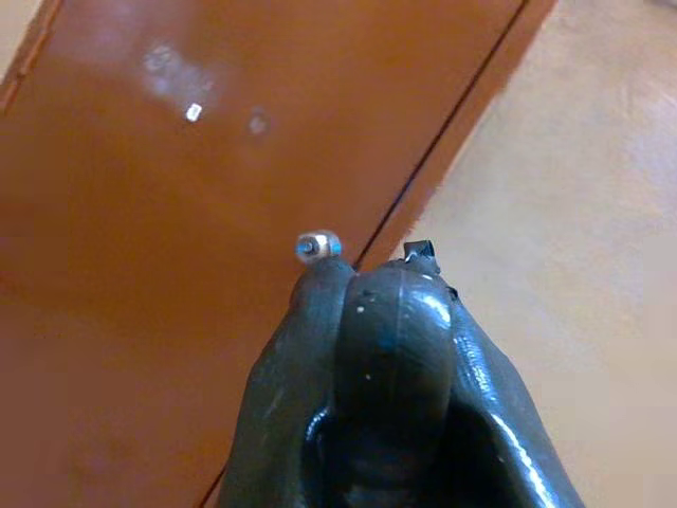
The z-distance from the camera to the point at [590, 368] is 52.7 cm.
The point at [516, 68] appears at a camera distance of 56.5 cm.
The actual distance between the point at [590, 368] and the point at [627, 323] is close to 7.1 cm.
The camera is separated from the point at [627, 323] by 52.9 cm.
Between the point at [440, 381] and the point at [609, 169], the nearer to the camera turns out to be the point at [440, 381].
The picture puts the point at [498, 113] at a depth of 60.9 cm.
The point at [392, 429] is at a depth of 5.8 cm.
The Euclidean distance from the point at [516, 68] to the point at [498, 113] measures 6.4 cm.
